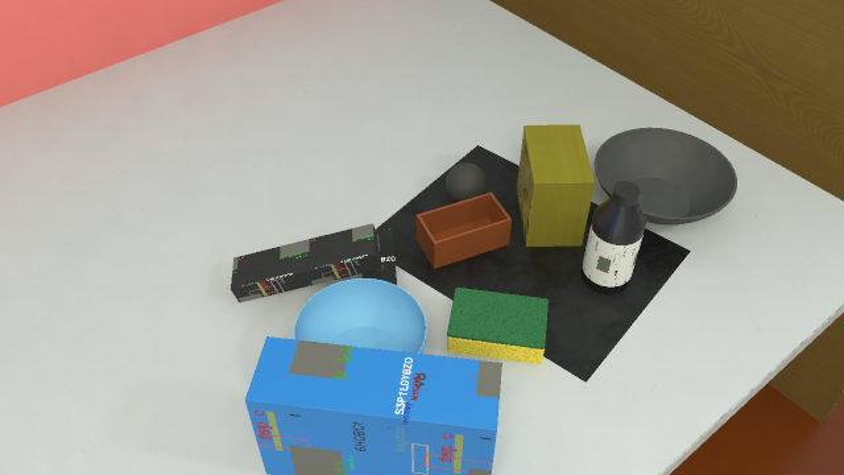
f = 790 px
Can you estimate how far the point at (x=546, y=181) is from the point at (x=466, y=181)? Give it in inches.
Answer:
5
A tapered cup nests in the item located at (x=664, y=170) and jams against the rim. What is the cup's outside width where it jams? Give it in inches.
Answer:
7
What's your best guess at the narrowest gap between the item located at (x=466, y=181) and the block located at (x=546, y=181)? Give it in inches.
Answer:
2
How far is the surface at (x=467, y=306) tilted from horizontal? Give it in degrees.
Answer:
0
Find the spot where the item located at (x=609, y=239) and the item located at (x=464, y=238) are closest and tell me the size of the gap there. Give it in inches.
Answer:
4
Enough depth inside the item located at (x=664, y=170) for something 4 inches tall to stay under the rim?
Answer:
no
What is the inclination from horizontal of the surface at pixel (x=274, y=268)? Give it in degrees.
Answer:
14
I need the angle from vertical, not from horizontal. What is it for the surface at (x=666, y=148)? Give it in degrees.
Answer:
39
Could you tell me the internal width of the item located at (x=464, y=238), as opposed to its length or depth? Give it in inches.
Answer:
2
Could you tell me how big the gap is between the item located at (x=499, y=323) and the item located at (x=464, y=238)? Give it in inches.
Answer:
3
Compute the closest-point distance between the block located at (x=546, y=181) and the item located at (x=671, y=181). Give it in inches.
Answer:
1
